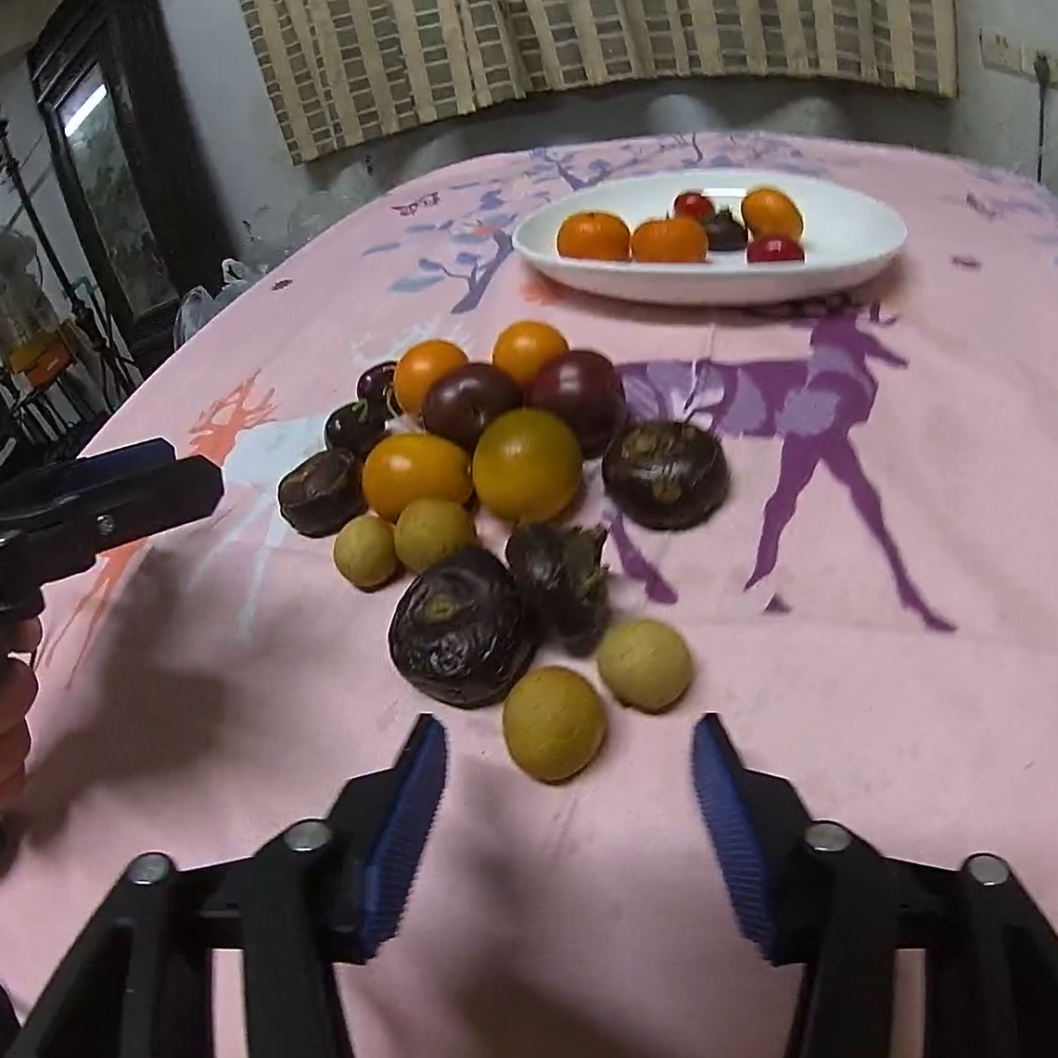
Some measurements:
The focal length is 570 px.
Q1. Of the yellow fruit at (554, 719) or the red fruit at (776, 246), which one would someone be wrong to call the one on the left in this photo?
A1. The red fruit

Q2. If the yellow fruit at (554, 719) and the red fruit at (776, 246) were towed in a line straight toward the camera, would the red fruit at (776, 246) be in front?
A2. No

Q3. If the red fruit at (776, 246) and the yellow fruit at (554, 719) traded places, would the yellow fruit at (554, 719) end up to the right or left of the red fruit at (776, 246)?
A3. Right

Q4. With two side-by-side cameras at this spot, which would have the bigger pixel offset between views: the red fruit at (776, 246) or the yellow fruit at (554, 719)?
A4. The yellow fruit

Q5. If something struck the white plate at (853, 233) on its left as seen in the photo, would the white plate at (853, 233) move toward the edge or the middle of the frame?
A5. The edge

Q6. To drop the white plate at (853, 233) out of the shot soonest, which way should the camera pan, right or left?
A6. Left

